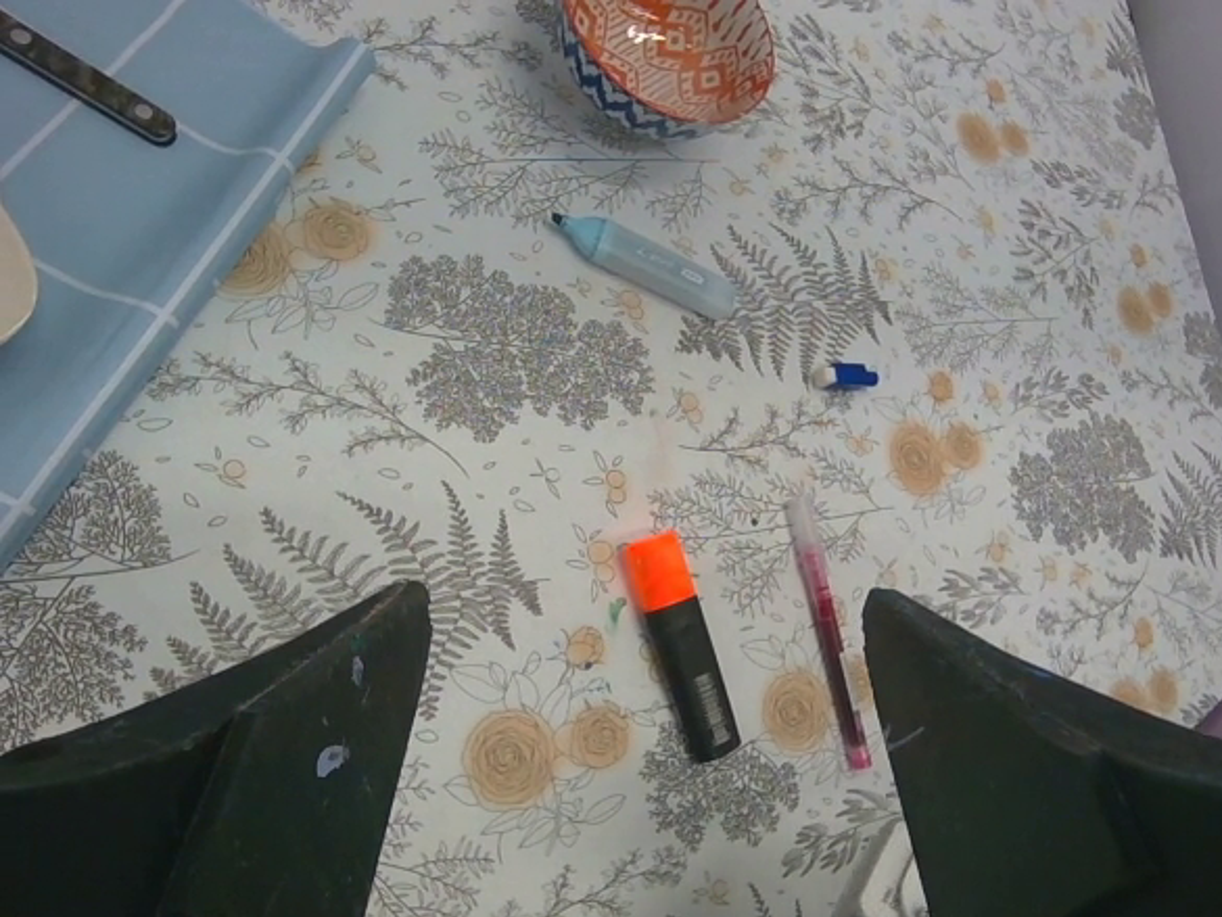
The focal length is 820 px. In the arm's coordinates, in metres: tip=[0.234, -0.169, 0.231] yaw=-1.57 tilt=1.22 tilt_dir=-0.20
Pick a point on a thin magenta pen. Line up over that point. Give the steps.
Thin magenta pen: at (801, 512)
Going straight down, the gripper lands at: (399, 687)
Error right in the image ≈ 0.191 m
Error up in the image ≈ 0.096 m
Image right, in the arm's axes = (cos(yaw), sin(yaw)) = (cos(-1.57), sin(-1.57)) = (0.001, -1.000)
Image up, in the arm's axes = (-sin(yaw), cos(yaw)) = (1.000, 0.001)
Move = error right · image right + error up · image up = 0.191 · (0.001, -1.000) + 0.096 · (1.000, 0.001) = (0.096, -0.191) m
Goal = tip + move = (0.234, -0.169) + (0.096, -0.191) = (0.330, -0.360) m
Length of the move = √(0.096² + (-0.191)²) = 0.214 m
Lined up before moving (within 0.02 m)? 0.214 ≥ 0.02, so no
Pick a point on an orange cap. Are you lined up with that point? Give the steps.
Orange cap: at (656, 558)
Going straight down, the gripper lands at: (399, 687)
Error right in the image ≈ 0.104 m
Error up in the image ≈ 0.060 m
Image right, in the arm's axes = (cos(yaw), sin(yaw)) = (cos(-1.57), sin(-1.57)) = (0.001, -1.000)
Image up, in the arm's axes = (-sin(yaw), cos(yaw)) = (1.000, 0.001)
Move = error right · image right + error up · image up = 0.104 · (0.001, -1.000) + 0.060 · (1.000, 0.001) = (0.060, -0.104) m
Goal = tip + move = (0.234, -0.169) + (0.060, -0.104) = (0.294, -0.273) m
Length of the move = √(0.060² + (-0.104)²) = 0.120 m
Lined up (within 0.02 m)? 0.120 ≥ 0.02, so no
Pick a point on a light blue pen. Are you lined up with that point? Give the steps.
Light blue pen: at (611, 245)
Going straight down, the gripper lands at: (399, 687)
Error right in the image ≈ 0.076 m
Error up in the image ≈ 0.214 m
Image right, in the arm's axes = (cos(yaw), sin(yaw)) = (cos(-1.57), sin(-1.57)) = (0.001, -1.000)
Image up, in the arm's axes = (-sin(yaw), cos(yaw)) = (1.000, 0.001)
Move = error right · image right + error up · image up = 0.076 · (0.001, -1.000) + 0.214 · (1.000, 0.001) = (0.214, -0.076) m
Goal = tip + move = (0.234, -0.169) + (0.214, -0.076) = (0.448, -0.245) m
Length of the move = √(0.214² + (-0.076)²) = 0.227 m
Lined up (within 0.02 m)? 0.227 ≥ 0.02, so no
